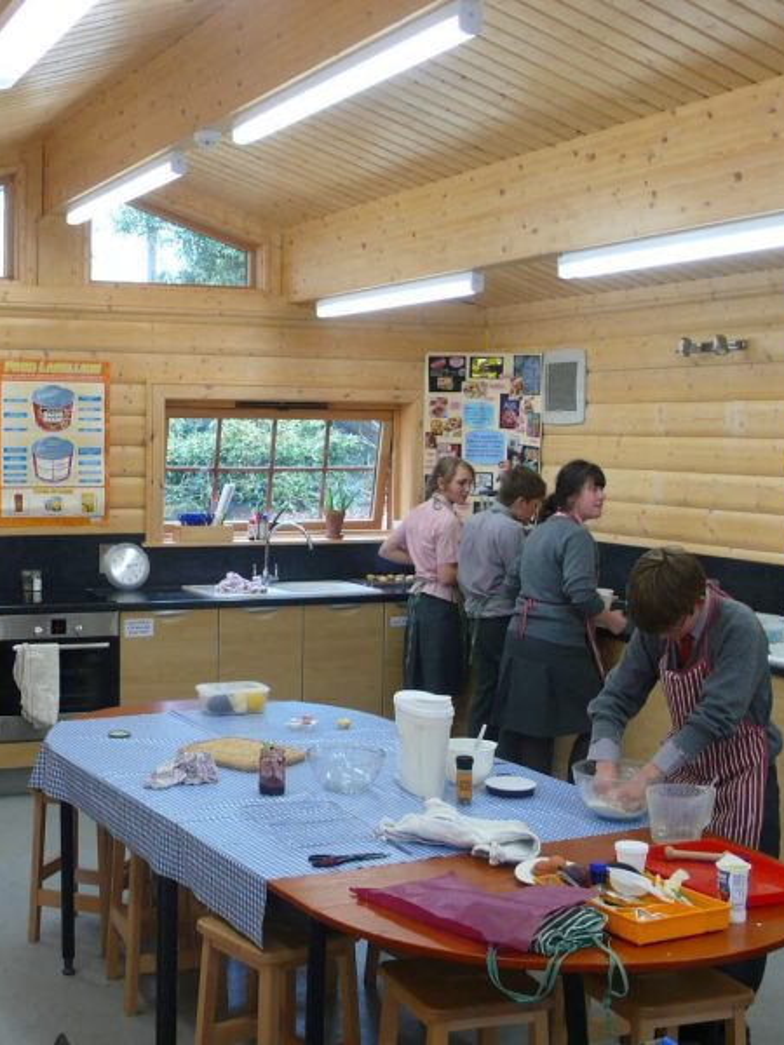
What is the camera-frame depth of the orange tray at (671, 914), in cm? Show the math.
Edge pixels: (607, 922), (729, 914)
Physical size across the line of sight ~ 26.0 cm
Size in the image = sqrt((729 - 607)**2 + (922 - 914)**2) = 122 px
Focal length ~ 1320 px
Depth = focal length * physical size / size in the image = 1320 * 26.0 / 122 = 281.3 cm
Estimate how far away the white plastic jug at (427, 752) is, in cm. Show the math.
Edge pixels: (422, 690), (422, 800)
Physical size across the line of sight ~ 31.3 cm
Size in the image = 800 - 690 = 110 px
Depth = focal length * physical size / size in the image = 1320 * 31.3 / 110 = 375.6 cm
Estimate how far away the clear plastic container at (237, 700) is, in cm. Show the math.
Edge pixels: (196, 696), (269, 694)
Physical size across the line of sight ~ 26.8 cm
Size in the image = sqrt((269 - 196)**2 + (696 - 694)**2) = 73 px
Depth = focal length * physical size / size in the image = 1320 * 26.8 / 73 = 484.6 cm
